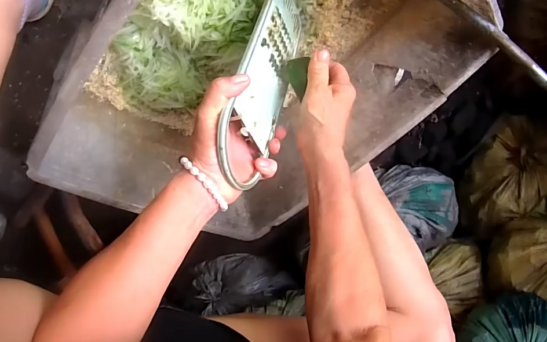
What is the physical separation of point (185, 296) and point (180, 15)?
0.800 metres

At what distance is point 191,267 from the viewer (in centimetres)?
96.6

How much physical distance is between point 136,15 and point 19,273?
0.849 m

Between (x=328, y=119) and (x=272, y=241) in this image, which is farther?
(x=272, y=241)

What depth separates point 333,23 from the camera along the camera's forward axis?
1.545ft

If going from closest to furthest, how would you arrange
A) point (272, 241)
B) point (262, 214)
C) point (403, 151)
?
point (262, 214)
point (403, 151)
point (272, 241)

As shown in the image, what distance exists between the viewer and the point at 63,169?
0.352m

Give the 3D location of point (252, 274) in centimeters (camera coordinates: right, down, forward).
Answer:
(-5.7, 29.3, 97.8)

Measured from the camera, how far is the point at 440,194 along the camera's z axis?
76.0cm

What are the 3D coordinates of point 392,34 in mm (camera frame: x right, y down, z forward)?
(178, -195, 473)

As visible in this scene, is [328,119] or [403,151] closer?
[328,119]

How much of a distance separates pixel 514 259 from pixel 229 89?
0.753 m

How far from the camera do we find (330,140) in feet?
1.172

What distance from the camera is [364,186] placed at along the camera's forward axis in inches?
19.66

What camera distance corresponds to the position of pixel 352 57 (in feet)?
1.691

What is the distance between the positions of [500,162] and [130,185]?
0.847 m

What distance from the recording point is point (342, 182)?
35.3 centimetres

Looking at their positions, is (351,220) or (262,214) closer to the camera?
(351,220)

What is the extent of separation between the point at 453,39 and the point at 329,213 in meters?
0.275

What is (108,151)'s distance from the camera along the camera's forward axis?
0.415 m

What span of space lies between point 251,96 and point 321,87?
78mm

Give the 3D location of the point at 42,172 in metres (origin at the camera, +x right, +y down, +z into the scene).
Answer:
(-0.248, 0.005, 0.327)

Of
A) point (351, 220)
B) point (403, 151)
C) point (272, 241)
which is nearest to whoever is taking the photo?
point (351, 220)
